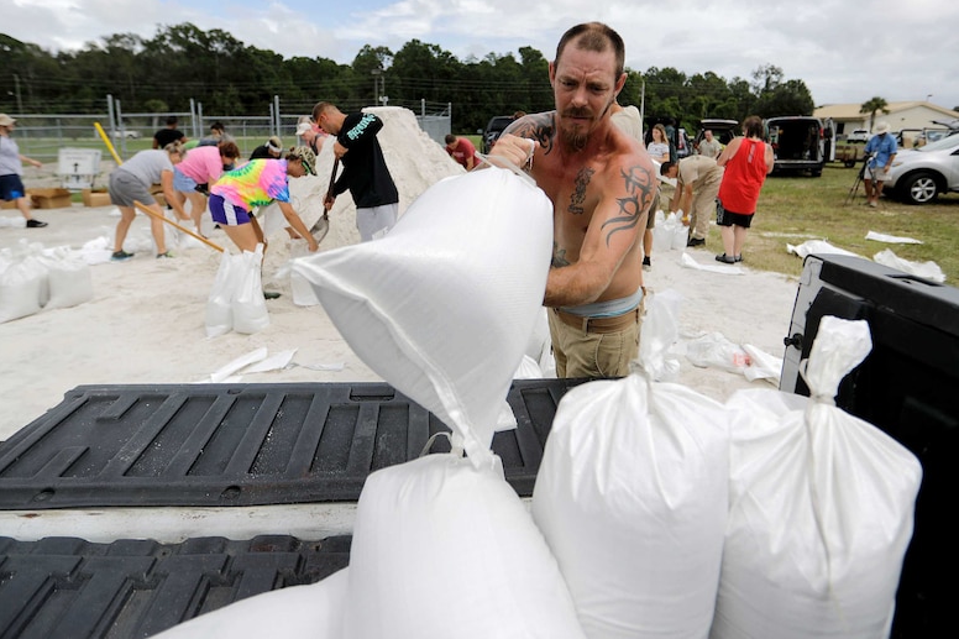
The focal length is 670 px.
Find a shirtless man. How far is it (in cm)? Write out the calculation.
Location: (588, 205)
Opposite edges: (578, 25), (601, 376)
Span in the image = sqrt((601 - 578)^2 + (376 - 25)^2) = 352 px
Real span: about 83.1 cm
Distance = focal length * real span / span in the image = 670 * 83.1 / 352 = 158.2 cm
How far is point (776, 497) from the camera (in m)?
0.935
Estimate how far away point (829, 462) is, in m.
0.921
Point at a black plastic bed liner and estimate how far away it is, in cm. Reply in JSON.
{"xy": [230, 444], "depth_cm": 147.9}
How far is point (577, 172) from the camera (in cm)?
163.9
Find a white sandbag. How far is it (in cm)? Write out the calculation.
Location: (461, 292)
Opposite edges: (412, 398), (491, 168)
Span in the image = sqrt((491 - 412)^2 + (398 - 168)^2) = 243 px
Real span: about 36.0 cm
Distance = focal length * real span / span in the image = 670 * 36.0 / 243 = 99.3 cm
